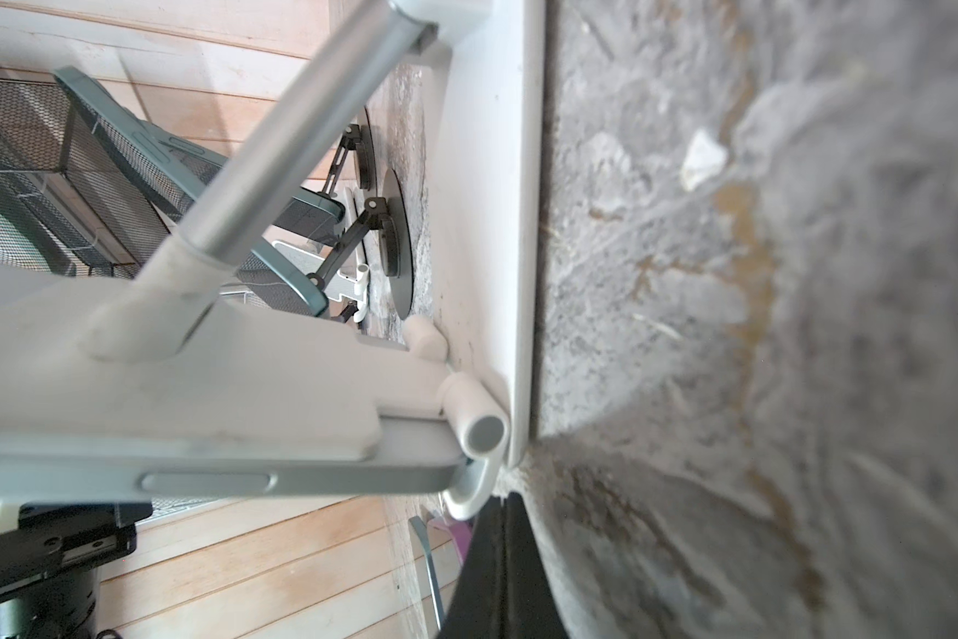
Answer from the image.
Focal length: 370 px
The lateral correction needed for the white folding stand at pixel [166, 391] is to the left.
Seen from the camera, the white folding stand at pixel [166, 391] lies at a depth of 7 centimetres.
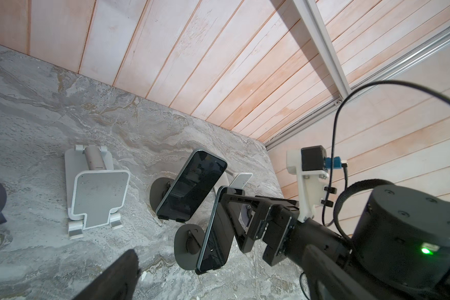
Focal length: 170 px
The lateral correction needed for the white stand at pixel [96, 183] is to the left.
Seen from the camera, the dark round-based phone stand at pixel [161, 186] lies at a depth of 37 centimetres.
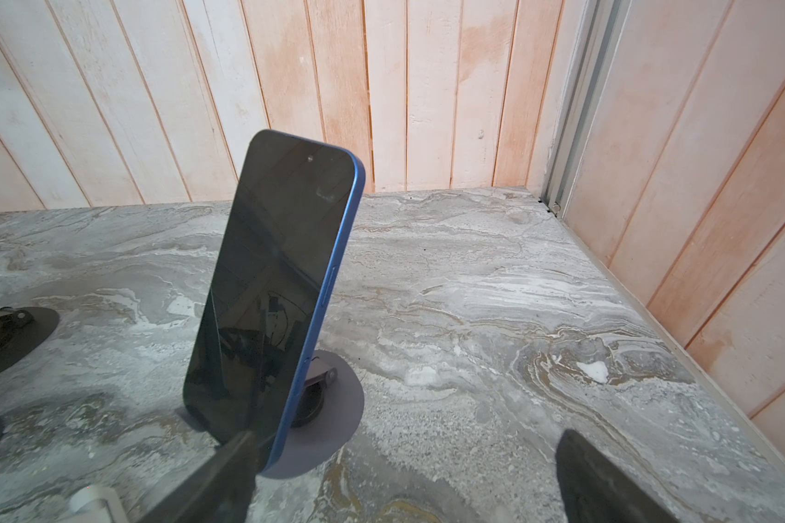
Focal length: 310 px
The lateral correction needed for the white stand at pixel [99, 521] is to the left.
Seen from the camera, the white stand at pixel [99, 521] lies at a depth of 15 centimetres.
